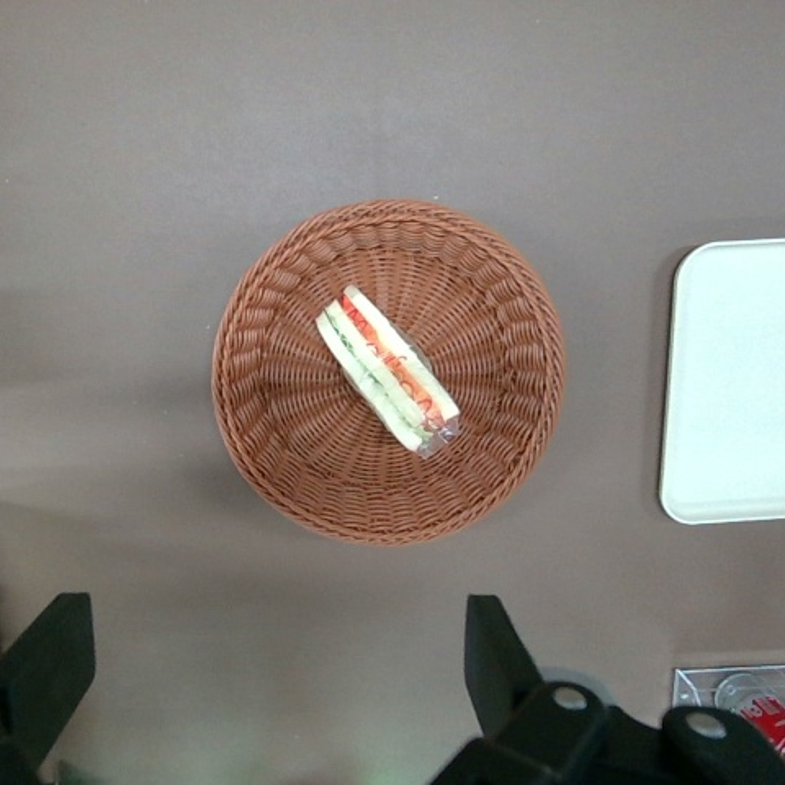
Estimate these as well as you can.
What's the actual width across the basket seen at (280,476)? Probably around 29cm.
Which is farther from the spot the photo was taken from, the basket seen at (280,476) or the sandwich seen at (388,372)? The basket.
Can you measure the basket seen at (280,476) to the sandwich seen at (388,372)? I'd say 15cm.
